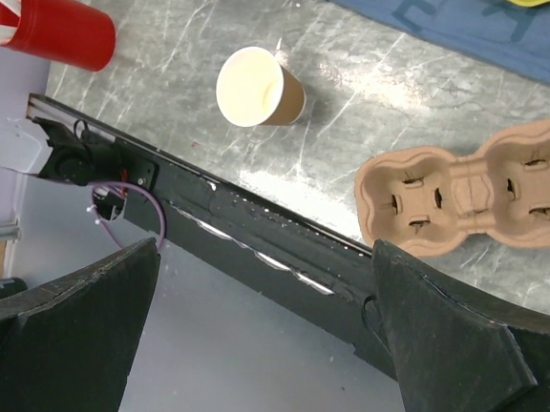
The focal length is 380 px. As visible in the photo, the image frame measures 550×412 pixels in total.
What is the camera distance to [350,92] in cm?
45.7

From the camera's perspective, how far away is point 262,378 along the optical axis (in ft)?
1.772

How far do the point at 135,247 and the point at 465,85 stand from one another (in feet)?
1.290

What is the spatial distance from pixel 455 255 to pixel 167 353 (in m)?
0.478

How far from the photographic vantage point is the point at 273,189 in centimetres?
51.6

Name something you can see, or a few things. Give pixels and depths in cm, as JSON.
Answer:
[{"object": "pulp cup carrier", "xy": [470, 190], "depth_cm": 33.2}]

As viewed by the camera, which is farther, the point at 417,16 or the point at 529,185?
the point at 417,16

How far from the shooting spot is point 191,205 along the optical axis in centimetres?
58.5

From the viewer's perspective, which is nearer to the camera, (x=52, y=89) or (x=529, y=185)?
(x=529, y=185)

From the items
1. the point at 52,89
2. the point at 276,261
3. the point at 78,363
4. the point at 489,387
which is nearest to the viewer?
the point at 489,387

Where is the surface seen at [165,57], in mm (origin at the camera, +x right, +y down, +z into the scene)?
(-175, -238, 597)

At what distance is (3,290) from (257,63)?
0.720 meters

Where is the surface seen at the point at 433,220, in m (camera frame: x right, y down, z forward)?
(0.165, 0.015, 0.388)

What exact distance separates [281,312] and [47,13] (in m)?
0.553

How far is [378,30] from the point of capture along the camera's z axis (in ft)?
1.431

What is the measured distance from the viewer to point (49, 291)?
0.304 feet

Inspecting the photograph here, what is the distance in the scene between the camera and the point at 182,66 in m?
0.581

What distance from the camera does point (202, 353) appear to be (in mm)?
591
